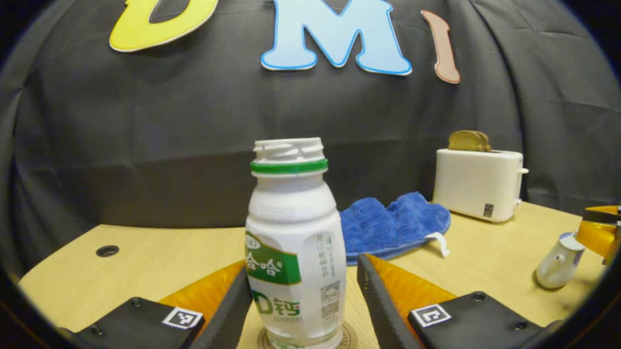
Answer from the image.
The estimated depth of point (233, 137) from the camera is 42.4 centimetres.
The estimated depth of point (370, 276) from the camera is 11.4 centimetres.
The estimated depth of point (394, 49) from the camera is 46.3 centimetres.
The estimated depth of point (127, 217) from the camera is 40.4 centimetres.
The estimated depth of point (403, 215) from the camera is 40.2 centimetres.
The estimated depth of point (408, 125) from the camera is 51.8 centimetres.
